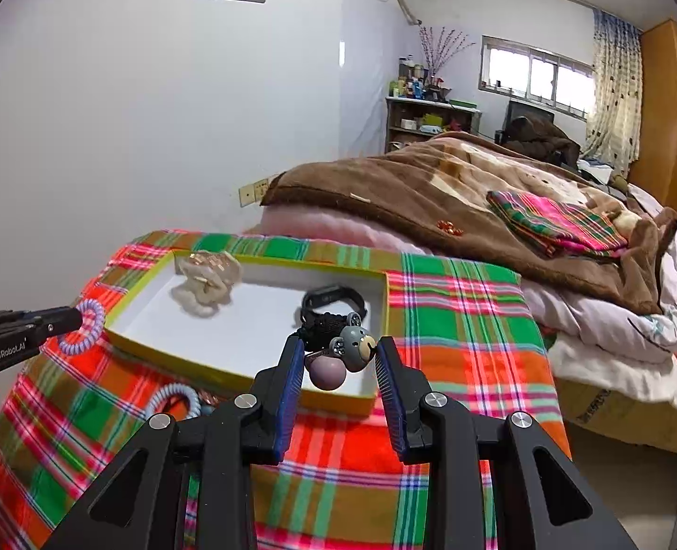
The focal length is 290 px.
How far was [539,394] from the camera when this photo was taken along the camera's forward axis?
20.2 centimetres

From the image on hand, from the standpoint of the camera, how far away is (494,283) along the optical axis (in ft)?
1.110

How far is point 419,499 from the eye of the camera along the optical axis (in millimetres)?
146

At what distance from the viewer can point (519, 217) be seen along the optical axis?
562 millimetres

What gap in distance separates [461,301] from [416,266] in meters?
0.078

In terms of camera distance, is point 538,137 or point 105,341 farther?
point 538,137

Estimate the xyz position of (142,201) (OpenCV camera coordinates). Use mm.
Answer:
(-679, -254, 814)

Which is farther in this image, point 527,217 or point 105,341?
point 527,217

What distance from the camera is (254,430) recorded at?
6.7 centimetres

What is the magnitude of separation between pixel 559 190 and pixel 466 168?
1.867ft

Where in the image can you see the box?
(246, 376)

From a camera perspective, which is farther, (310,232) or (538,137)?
(538,137)

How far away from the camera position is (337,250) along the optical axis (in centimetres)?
38.5

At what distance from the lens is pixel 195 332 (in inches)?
10.45

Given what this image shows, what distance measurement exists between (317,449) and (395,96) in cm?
240.5

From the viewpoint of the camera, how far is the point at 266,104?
111.2 cm

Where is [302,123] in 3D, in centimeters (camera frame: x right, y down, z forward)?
(-18.9, -78.8, 135.2)

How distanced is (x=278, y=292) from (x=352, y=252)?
0.118m
